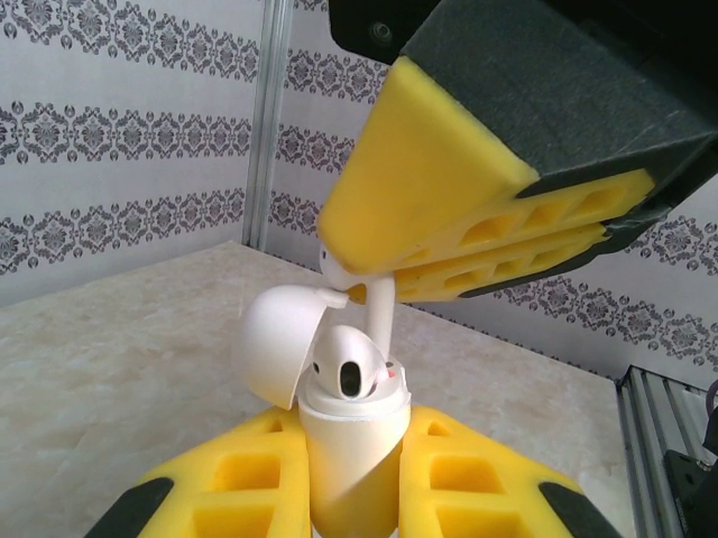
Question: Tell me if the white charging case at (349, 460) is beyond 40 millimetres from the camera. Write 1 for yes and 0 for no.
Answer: 1

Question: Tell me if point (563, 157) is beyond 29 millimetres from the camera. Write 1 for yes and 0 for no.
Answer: 1

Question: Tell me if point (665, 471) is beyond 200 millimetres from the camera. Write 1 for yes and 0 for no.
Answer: 1

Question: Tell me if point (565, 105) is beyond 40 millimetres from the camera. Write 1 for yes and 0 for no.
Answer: 1

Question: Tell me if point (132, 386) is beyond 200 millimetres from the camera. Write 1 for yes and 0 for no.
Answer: 1

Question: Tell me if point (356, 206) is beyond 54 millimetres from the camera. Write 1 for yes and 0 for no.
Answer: 1

